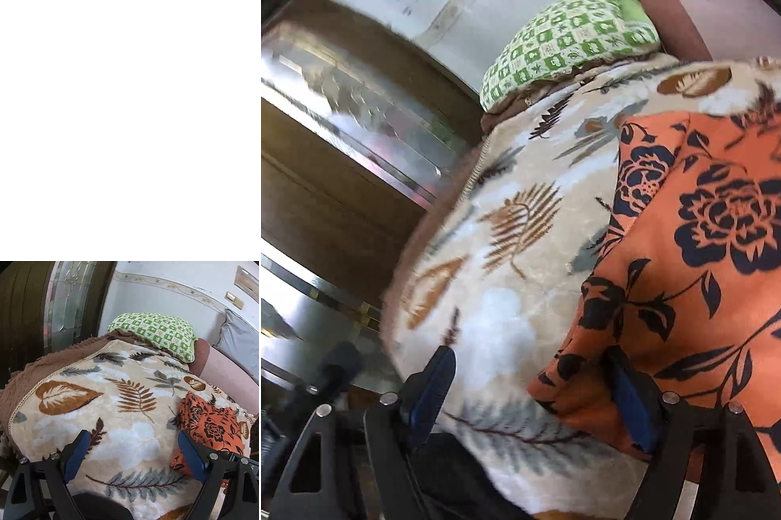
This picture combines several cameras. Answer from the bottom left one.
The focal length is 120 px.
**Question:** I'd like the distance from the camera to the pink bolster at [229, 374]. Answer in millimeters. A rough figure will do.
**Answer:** ~593 millimeters

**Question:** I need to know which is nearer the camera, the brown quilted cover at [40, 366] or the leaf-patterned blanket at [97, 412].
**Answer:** the leaf-patterned blanket

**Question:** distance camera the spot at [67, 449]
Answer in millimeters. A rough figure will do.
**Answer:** ~76 millimeters

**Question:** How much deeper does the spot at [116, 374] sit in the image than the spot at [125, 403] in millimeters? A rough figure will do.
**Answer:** ~99 millimeters

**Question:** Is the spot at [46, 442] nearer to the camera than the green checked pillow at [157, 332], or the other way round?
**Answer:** the spot at [46, 442]

